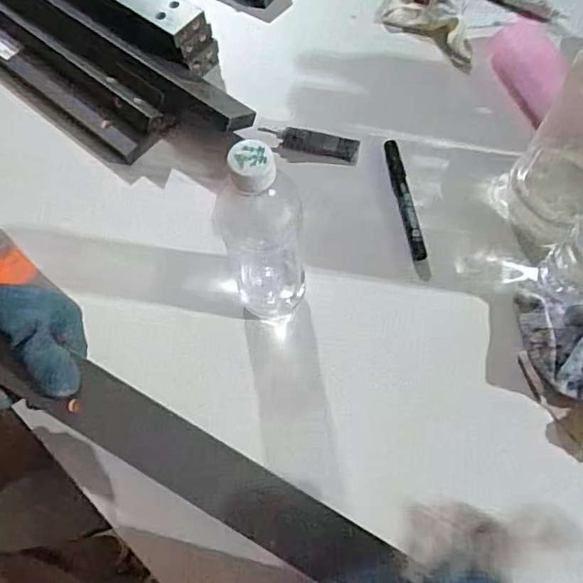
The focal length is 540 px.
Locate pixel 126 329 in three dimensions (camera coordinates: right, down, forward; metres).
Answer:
(-0.165, 0.038, 0.537)

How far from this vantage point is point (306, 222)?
59.6 cm

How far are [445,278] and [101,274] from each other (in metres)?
0.356

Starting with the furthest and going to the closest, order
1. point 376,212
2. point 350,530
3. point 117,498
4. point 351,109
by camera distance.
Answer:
point 351,109, point 376,212, point 117,498, point 350,530

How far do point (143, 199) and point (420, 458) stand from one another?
39.3 cm

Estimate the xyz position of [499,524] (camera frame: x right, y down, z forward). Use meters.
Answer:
(0.137, 0.153, 0.353)

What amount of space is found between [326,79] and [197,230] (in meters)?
0.270

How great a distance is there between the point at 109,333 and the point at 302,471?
232mm

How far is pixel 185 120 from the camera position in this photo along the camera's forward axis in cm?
59.2

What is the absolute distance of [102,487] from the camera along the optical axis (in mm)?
471

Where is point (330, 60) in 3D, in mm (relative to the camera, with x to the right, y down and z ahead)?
(50, -294, 682)

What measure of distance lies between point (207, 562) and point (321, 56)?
58.5 cm

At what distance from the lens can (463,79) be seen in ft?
2.132

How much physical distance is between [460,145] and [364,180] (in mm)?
122

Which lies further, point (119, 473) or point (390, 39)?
point (390, 39)

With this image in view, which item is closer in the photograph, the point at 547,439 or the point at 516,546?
the point at 516,546

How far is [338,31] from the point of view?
701 mm

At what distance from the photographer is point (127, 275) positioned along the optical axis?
562mm

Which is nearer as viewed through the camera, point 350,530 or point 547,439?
point 350,530

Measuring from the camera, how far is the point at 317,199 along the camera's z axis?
0.600 meters

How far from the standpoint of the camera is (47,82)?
0.649 m

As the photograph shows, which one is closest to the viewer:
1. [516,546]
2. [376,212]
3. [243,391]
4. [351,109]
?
[516,546]

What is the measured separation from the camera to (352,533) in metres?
0.402
